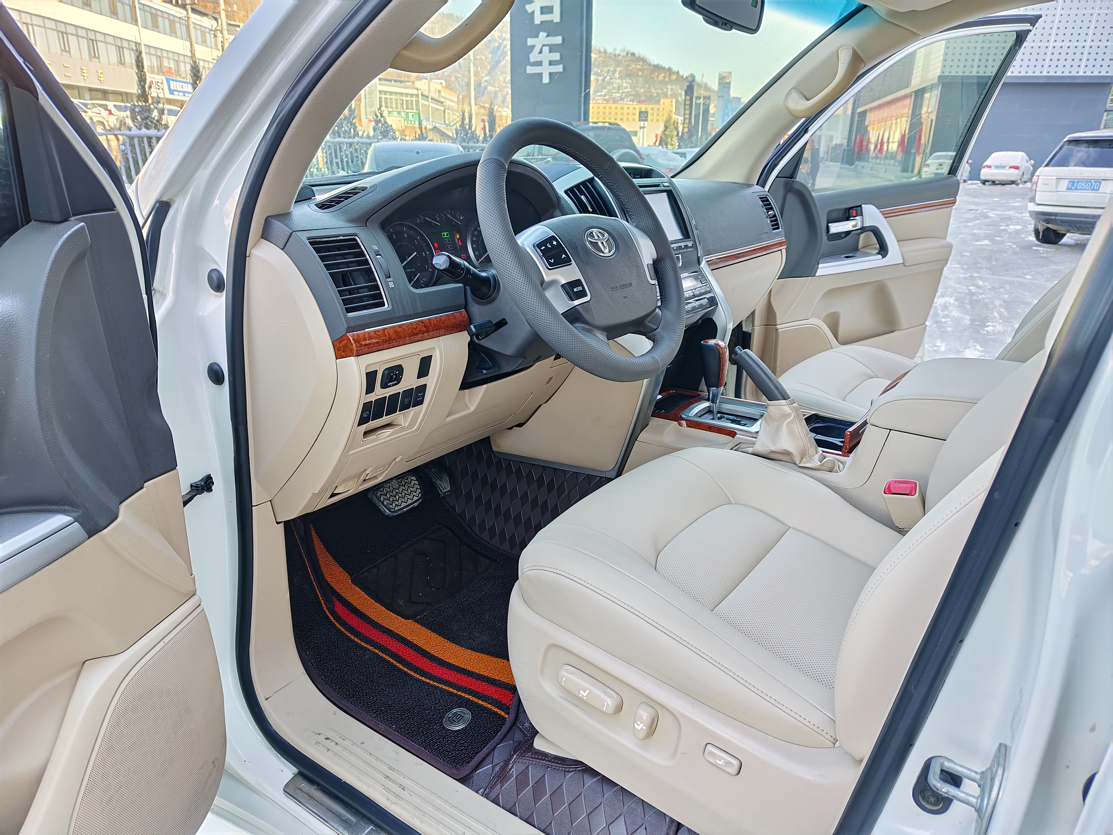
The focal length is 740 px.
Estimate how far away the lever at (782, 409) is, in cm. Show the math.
Opposite edges: (736, 347), (829, 471)
Real span ≈ 24.8 cm
Apparent span = sqrt((829 - 736)^2 + (471 - 347)^2) = 155 px
Distance = focal length * real span / apparent span = 740 * 24.8 / 155 = 118.4 cm
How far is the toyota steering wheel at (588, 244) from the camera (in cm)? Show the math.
Opposite edges: (502, 129), (658, 374)
Real span ≈ 39.8 cm
Apparent span = sqrt((658 - 502)^2 + (374 - 129)^2) = 290 px
Distance = focal length * real span / apparent span = 740 * 39.8 / 290 = 101.6 cm
